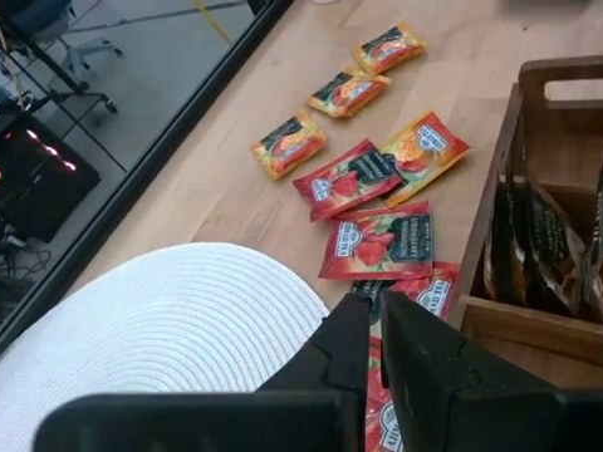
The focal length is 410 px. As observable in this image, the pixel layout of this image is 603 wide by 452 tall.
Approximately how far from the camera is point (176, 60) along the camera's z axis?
2.874 metres

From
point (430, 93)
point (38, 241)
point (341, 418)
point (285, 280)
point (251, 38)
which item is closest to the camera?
point (341, 418)

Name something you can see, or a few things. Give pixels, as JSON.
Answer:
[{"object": "wooden tray", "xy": [567, 226]}]

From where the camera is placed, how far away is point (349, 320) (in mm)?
84

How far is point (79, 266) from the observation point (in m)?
0.414

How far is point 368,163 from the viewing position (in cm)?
32.6

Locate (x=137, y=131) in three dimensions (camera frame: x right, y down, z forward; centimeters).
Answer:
(-96.9, -56.4, 249.5)

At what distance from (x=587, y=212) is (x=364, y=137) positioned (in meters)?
0.193

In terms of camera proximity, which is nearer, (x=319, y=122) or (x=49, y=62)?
(x=319, y=122)

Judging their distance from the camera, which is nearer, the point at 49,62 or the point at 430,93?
the point at 430,93

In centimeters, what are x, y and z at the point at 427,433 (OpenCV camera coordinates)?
(2.2, 3.6, 6.8)

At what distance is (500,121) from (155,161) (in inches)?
13.93

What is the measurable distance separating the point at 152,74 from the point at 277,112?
2825 mm

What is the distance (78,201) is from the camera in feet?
7.504

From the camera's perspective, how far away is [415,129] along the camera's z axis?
1.059ft

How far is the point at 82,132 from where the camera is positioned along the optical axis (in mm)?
2795

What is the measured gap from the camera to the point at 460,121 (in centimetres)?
32.2

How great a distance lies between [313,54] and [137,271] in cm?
30.9
